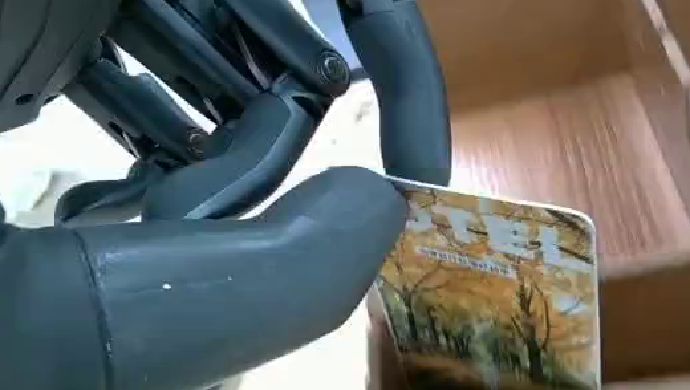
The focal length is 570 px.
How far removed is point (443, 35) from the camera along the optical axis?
25.0 centimetres

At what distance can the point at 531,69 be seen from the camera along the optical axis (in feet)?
0.838

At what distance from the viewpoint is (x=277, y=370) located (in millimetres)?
279

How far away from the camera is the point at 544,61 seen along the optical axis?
25.3 cm
